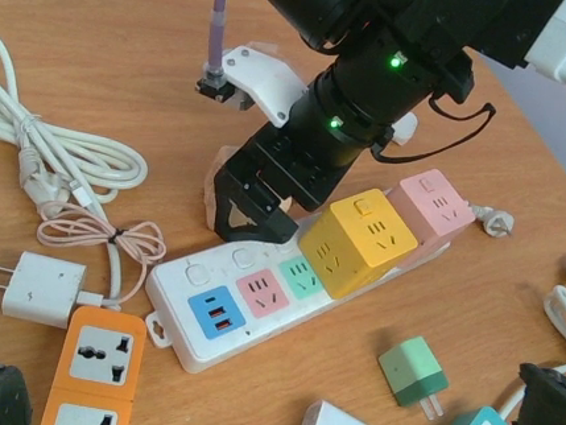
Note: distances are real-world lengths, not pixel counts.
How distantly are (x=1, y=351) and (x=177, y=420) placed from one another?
4.81 inches

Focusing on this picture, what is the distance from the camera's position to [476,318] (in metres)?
0.52

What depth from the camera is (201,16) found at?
614 mm

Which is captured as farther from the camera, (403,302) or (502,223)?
(502,223)

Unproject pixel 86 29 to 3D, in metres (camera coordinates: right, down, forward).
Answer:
(-0.202, -0.187, 0.519)

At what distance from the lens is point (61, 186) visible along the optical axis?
0.38 m

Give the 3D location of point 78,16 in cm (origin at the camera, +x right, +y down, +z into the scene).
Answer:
(-21.2, -20.3, 52.5)

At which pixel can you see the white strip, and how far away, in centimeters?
[243, 304], 38.3 centimeters

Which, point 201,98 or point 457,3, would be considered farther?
point 201,98

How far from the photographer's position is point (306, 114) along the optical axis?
0.34 meters

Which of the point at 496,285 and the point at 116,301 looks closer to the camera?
the point at 116,301

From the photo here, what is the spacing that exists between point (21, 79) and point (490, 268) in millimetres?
509

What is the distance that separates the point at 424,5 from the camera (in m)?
0.26

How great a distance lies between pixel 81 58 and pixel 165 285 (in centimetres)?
26.4

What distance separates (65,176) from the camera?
0.39m

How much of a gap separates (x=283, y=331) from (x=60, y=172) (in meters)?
0.21

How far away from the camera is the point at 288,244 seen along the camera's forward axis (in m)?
0.43

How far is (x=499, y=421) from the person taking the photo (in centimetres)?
42.0
